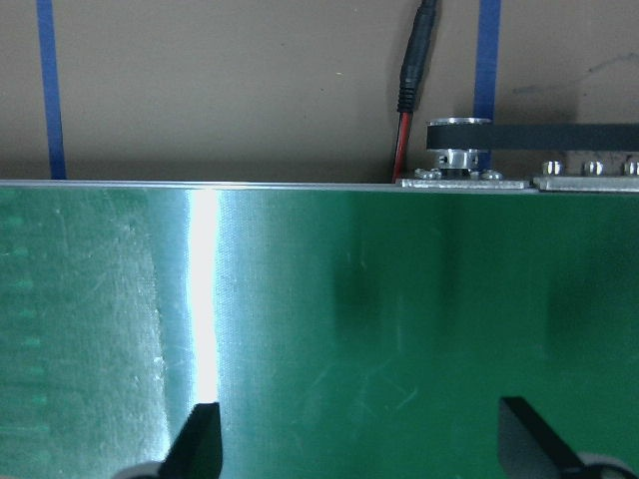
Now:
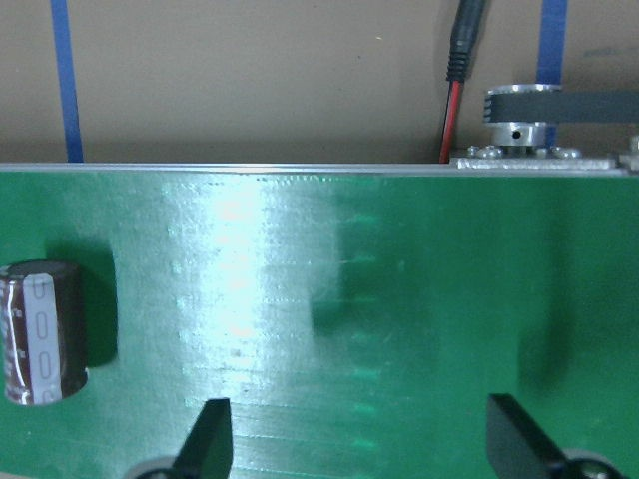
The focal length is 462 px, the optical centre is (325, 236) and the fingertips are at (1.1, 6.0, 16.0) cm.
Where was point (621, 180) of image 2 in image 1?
[534, 197]
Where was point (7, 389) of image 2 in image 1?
out of view
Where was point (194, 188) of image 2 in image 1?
[174, 202]
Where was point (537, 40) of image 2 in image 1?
[473, 78]
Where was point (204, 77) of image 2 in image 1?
[182, 103]
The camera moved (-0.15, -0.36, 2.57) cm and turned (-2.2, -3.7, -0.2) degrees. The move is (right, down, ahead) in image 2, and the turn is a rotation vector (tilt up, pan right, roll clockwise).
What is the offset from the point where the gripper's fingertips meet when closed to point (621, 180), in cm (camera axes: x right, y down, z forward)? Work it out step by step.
In image 1: (534, 197)
Lens distortion: small
With the camera's turn undone = (534, 197) rotated by (2.2, 3.7, 0.2) degrees = (572, 178)
Parallax in x = 572 − 621 = -49 px
Pixels from centre = 572 − 325 = 247 px
Depth = (focal length × move right − pixels from centre × move ahead) ÷ parallax = (462 × (-0.15) − 247 × 2.57) ÷ (-49) = (-69.3 − 634.79) ÷ (-49) = -704.09 ÷ (-49) = 14.4 cm
Right of the camera = (x − centre x) × depth ÷ focal length = (621 − 325) × 14.4 ÷ 462 = 9.2 cm
Down from the camera = (y − centre y) × depth ÷ focal length = (180 − 236) × 14.4 ÷ 462 = -1.7 cm
Offset = (right, down, depth) − fingertips = (9.2, -1.7, 14.4) − (1.1, 6.0, 16.0) = (8.1, -7.7, -1.6) cm
Would the fingertips close on that exact spot? no
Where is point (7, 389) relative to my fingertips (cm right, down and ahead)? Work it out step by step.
In image 1: out of view, so can't triangulate
Depth ≈ 18.9 cm
Right of the camera = (x − centre x) × depth ÷ focal length = (7 − 325) × 18.9 ÷ 462 = -13.0 cm
Down from the camera = (y − centre y) × depth ÷ focal length = (389 − 236) × 18.9 ÷ 462 = 6.3 cm
Offset = (right, down, depth) − fingertips = (-13.0, 6.3, 18.9) − (1.1, 6.0, 16.0) = (-14.1, 0.3, 2.9) cm
Would the fingertips close on that exact spot? no
